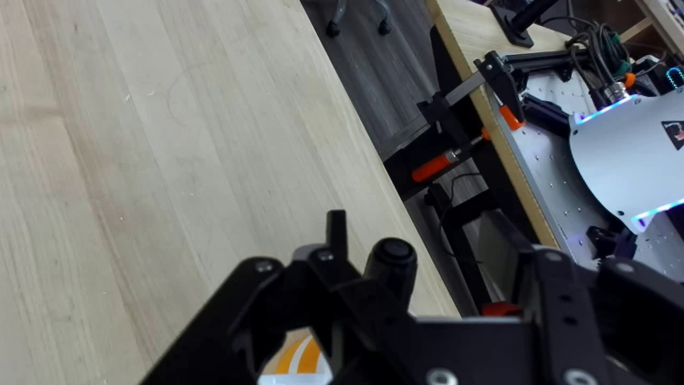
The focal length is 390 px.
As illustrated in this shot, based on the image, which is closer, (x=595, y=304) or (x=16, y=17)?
(x=595, y=304)

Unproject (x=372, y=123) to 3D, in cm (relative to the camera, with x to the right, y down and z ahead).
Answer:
(12.4, -31.0, 172.6)

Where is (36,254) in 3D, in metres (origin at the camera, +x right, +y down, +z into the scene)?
(-0.161, 0.032, 0.205)

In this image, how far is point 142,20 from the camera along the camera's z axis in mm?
300

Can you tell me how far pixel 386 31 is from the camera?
2.053m

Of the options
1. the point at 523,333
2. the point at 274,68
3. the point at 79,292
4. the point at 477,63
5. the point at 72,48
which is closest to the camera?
the point at 523,333

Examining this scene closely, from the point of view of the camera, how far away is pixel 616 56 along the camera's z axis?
747 mm

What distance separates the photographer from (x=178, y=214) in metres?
0.252

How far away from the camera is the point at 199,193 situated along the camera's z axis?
26.5 centimetres

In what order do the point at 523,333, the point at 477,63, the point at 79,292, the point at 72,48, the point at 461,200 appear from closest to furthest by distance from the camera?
the point at 523,333, the point at 79,292, the point at 72,48, the point at 477,63, the point at 461,200

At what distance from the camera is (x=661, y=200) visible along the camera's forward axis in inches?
18.88

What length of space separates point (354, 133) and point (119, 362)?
0.824 ft

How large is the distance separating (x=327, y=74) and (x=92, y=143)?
0.217m

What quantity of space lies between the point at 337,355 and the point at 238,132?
0.230 metres

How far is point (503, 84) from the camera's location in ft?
1.677

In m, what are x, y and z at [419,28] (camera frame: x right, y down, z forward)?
(0.441, -0.969, 2.301)

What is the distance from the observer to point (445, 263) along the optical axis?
1.573 metres

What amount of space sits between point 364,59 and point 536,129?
1463 millimetres

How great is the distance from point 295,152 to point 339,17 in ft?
5.520

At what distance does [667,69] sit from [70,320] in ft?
3.465

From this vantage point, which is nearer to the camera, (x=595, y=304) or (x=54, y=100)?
(x=595, y=304)

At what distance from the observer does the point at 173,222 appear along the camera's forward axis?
0.814 feet

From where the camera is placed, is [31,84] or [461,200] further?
[461,200]
